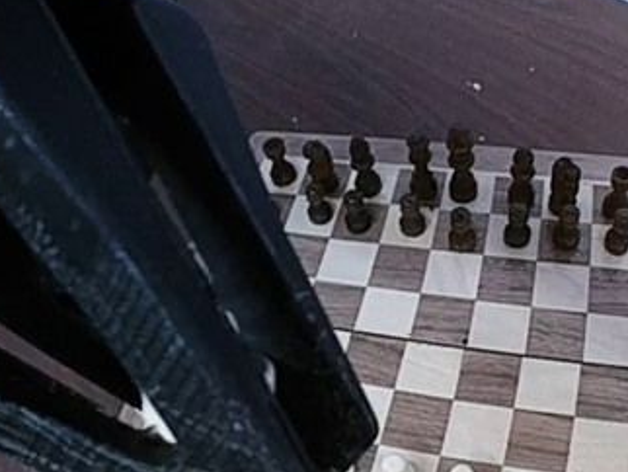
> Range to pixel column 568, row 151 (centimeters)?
Approx. 42.9 cm.
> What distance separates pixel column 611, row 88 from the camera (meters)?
Approx. 0.454 m.
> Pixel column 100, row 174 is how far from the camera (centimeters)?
Approx. 6.7 cm.
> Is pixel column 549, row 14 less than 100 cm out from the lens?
Yes.
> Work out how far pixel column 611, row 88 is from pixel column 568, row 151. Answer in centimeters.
Approx. 7.5 cm.
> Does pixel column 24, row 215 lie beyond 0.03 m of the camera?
Yes.
